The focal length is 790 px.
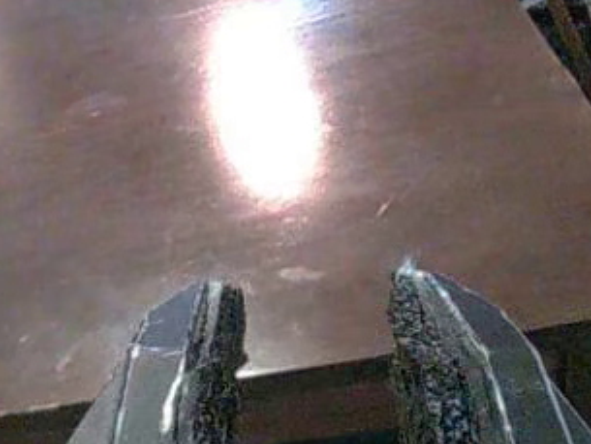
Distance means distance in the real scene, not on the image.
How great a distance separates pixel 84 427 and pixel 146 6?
2.033ft

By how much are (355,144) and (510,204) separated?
98 millimetres

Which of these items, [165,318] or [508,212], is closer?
[165,318]

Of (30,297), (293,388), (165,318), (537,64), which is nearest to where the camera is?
(165,318)

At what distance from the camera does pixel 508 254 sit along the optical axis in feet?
1.19

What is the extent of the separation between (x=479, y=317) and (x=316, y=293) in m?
0.28

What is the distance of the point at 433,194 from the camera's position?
40.2 cm

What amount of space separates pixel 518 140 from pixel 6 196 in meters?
0.30

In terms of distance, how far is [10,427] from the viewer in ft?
1.14

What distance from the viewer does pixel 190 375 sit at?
84 millimetres

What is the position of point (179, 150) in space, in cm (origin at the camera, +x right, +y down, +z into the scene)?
(-7.1, -4.3, 47.7)

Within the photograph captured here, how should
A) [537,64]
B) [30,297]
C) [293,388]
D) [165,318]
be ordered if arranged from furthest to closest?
[537,64] > [30,297] > [293,388] > [165,318]

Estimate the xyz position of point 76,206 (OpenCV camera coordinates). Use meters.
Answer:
(-0.128, -0.009, 0.453)

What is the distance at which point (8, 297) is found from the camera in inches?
15.87

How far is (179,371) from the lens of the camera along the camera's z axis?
0.08 m

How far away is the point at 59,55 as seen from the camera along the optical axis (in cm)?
61.8

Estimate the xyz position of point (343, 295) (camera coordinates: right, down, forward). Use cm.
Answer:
(2.1, 3.3, 36.0)

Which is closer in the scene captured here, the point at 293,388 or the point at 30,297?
the point at 293,388

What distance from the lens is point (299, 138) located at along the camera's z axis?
460 millimetres

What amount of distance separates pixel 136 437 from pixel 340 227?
32.3 cm

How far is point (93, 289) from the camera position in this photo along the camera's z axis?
0.39 m

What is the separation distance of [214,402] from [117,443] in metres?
0.02

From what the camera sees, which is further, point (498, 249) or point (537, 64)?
point (537, 64)
